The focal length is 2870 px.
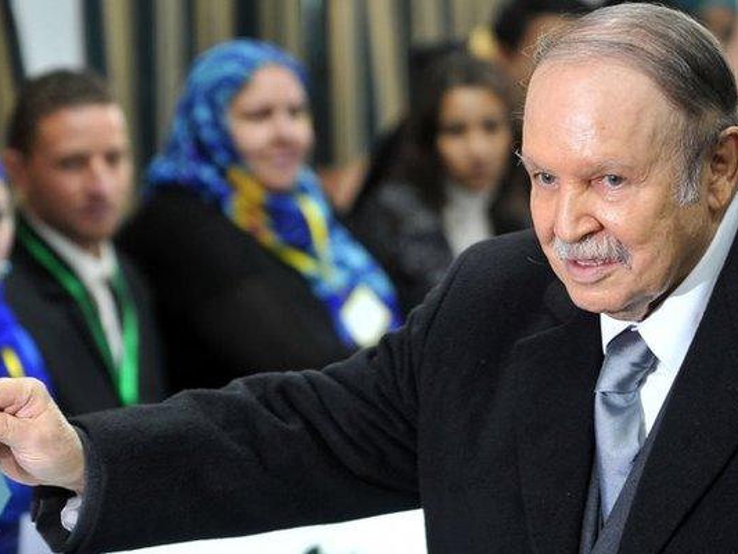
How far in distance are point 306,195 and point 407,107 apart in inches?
31.8

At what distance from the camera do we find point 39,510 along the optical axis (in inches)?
144

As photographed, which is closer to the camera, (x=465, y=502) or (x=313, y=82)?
(x=465, y=502)

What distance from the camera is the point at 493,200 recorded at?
8726mm

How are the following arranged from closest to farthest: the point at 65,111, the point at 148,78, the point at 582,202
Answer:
1. the point at 582,202
2. the point at 65,111
3. the point at 148,78

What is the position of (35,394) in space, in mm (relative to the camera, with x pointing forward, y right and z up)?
(3520, -409, -143)

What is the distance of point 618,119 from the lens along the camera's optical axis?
3173 mm

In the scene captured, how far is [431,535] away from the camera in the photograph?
377 centimetres

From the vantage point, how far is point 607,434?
348cm

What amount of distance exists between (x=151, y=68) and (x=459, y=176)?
43.8 inches

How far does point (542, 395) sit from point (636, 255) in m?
0.42

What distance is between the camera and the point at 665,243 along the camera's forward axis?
3.26 meters

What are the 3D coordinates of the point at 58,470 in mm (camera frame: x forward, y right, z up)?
(3585, -387, -241)

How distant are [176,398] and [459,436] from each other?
1.37 feet

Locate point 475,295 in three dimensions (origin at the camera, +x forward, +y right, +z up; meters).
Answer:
(3.80, 0.14, -0.02)

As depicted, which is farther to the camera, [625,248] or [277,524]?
[277,524]

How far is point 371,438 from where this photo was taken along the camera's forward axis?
3.86 meters

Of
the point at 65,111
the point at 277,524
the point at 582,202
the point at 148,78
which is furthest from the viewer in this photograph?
the point at 148,78

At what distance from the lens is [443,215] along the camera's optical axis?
8.16 meters

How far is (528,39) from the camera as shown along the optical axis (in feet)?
31.5

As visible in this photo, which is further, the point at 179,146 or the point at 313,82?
the point at 313,82

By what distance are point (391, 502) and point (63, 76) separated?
10.8ft

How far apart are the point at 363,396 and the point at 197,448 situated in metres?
0.26
